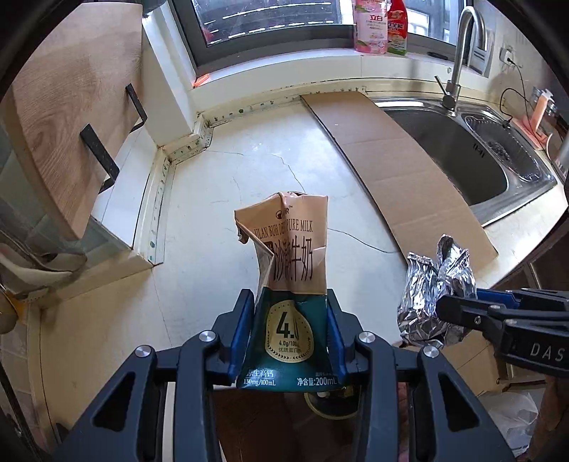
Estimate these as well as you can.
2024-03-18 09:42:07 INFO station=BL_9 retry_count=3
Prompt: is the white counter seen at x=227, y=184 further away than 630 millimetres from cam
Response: no

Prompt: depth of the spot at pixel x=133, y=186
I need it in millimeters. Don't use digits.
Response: two hundred ninety-three millimetres

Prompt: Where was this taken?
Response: It was taken in a kitchen, at a counter under a window.

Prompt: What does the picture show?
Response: A gripper holds an opened packet with a dark green lower part above a kitchen counter, with crumpled foil, a strip of cardboard and a sink nearby.

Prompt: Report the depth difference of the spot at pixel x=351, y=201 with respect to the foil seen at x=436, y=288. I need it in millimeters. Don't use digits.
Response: one hundred sixty-four millimetres

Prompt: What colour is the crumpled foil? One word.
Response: Silver

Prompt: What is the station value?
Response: BL_9

